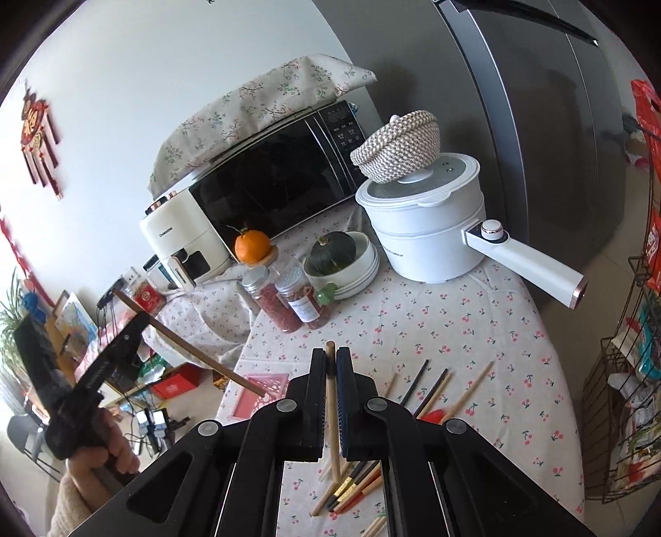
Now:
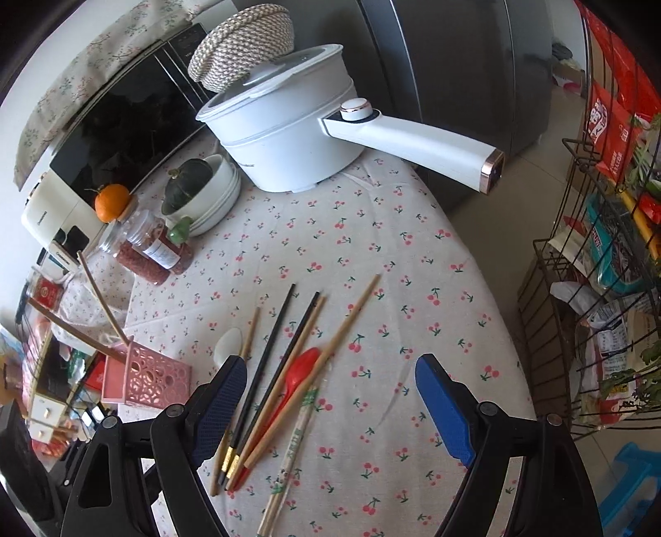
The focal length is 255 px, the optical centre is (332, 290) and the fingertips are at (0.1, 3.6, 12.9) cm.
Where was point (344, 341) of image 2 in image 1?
[463, 407]
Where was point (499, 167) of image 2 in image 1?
[584, 290]
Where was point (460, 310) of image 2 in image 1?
[543, 392]
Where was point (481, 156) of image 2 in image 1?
[574, 283]
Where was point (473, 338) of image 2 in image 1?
[550, 411]
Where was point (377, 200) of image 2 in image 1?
[494, 302]
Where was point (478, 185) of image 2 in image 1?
[569, 303]
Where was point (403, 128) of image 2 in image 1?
[523, 253]
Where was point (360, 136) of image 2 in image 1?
[492, 253]
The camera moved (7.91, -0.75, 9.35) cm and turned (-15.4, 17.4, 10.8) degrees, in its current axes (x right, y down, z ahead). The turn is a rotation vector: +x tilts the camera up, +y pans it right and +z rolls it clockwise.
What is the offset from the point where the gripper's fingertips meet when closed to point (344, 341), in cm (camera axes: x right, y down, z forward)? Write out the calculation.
In image 1: (463, 407)
Lens distortion: too large to triangulate
Depth ≈ 24.0 cm
Right of the camera = (x - centre x) · depth / focal length = (344 - 332) · 24.0 / 255 = 1.1 cm
Down from the camera = (y - centre y) · depth / focal length = (341 - 290) · 24.0 / 255 = 4.8 cm
From the fingertips = (right, down, depth) - fingertips = (1.1, 4.8, 24.0) - (0.1, 3.6, 12.9) = (1.0, 1.2, 11.1) cm
Between the fingers? no
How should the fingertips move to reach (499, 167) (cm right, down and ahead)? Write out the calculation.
In image 1: (584, 290)
Lens distortion: too large to triangulate
Depth ≈ 15.9 cm
Right of the camera ≈ 13.8 cm
Down from the camera ≈ -10.2 cm
From the fingertips = (right, down, depth) - fingertips = (13.8, -10.2, 15.9) - (0.1, 3.6, 12.9) = (13.7, -13.8, 3.0) cm
Between the fingers? no
